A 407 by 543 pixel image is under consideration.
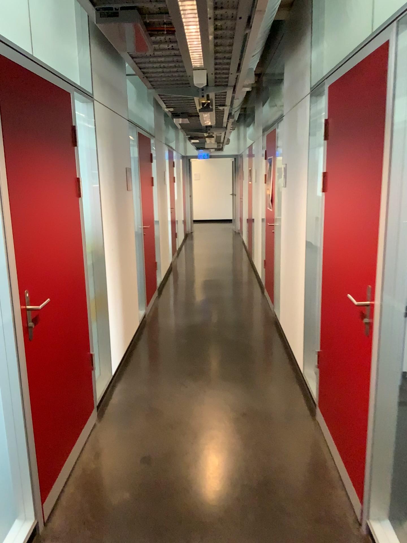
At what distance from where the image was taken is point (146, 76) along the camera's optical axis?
11.4 feet

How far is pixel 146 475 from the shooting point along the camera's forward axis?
2.50 meters

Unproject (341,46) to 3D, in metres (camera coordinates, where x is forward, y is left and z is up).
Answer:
(2.96, -0.91, 1.43)

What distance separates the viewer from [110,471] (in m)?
2.54

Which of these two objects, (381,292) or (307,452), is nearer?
(381,292)

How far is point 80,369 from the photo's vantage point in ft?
9.18

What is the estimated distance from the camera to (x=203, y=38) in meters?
2.40

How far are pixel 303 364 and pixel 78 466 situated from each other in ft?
5.90

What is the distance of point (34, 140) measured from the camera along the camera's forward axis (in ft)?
6.84

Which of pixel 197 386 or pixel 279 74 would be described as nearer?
pixel 197 386

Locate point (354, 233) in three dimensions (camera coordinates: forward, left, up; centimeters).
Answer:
(219, -73, 16)

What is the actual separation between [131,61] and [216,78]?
2.26ft

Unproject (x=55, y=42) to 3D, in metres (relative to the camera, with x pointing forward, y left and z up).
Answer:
(3.04, 0.99, 1.50)

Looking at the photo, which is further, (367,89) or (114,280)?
(114,280)

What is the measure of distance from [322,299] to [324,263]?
0.22 m

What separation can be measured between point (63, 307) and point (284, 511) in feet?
5.05

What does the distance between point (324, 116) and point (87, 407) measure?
7.72ft

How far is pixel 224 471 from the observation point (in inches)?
99.3

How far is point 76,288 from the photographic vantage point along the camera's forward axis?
2.72 metres

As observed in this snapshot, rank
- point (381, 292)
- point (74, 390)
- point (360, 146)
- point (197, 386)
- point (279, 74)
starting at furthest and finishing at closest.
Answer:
point (279, 74) → point (197, 386) → point (74, 390) → point (360, 146) → point (381, 292)

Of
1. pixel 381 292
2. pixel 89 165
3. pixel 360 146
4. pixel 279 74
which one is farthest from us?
pixel 279 74

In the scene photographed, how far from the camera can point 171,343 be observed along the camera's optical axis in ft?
14.5

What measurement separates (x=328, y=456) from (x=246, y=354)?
5.36 ft
